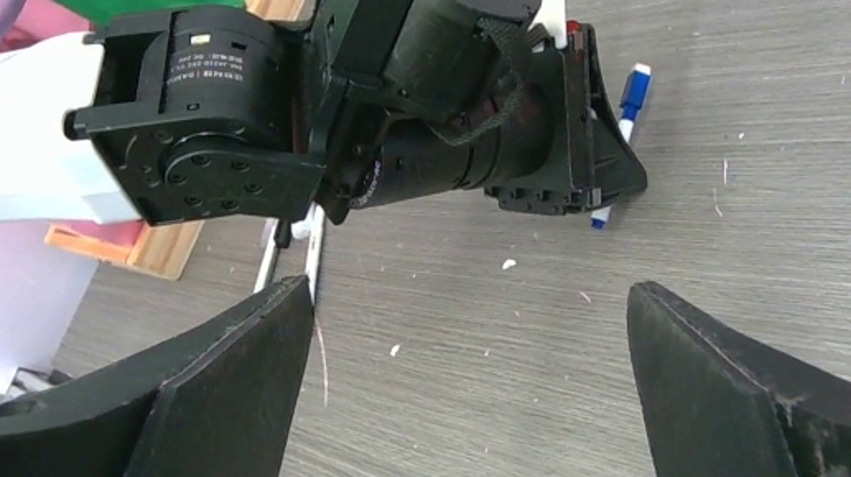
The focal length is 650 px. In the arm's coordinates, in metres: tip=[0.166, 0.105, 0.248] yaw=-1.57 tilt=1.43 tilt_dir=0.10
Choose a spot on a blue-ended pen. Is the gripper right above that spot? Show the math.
Blue-ended pen: at (637, 84)
Where the gripper would land: (728, 451)
Error right in the picture: about -0.007 m
Error up in the picture: about 0.216 m
Picture right, in the arm's axes = (cos(yaw), sin(yaw)) = (cos(-1.57), sin(-1.57)) = (0.001, -1.000)
Picture up, in the arm's axes = (-sin(yaw), cos(yaw)) = (1.000, 0.001)
Move = error right * picture right + error up * picture up = -0.007 * (0.001, -1.000) + 0.216 * (1.000, 0.001) = (0.216, 0.007) m
Goal = tip + move = (0.166, 0.105) + (0.216, 0.007) = (0.382, 0.112) m
Distance to move = sqrt(0.216^2 + 0.007^2) = 0.216 m
Lined up (within 0.02 m)? 0.216 >= 0.02, so no
